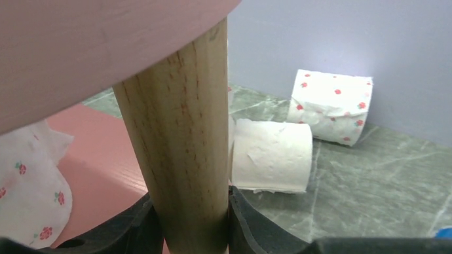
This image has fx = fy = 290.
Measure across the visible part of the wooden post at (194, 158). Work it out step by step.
Real size: about 2.9 cm
Edge pixels: (137, 160), (229, 158)
Size in the image = sqrt((229 - 137)^2 + (160 - 158)^2) = 92 px
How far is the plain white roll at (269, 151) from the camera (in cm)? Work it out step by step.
Real size: about 9.7 cm
Edge pixels: (266, 190), (272, 121)
Size in the image = sqrt((272 - 266)^2 + (190 - 121)^2) = 69 px
Depth = focal length * real size / size in the image = 290 * 9.7 / 69 = 40.8 cm
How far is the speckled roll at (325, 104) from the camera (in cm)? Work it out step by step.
Real size: about 11.5 cm
Edge pixels: (291, 97), (368, 113)
Size in the image = sqrt((368 - 291)^2 + (113 - 97)^2) = 79 px
Depth = focal length * real size / size in the image = 290 * 11.5 / 79 = 42.2 cm
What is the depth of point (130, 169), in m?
0.225
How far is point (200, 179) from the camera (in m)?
0.089
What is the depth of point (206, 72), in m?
0.065
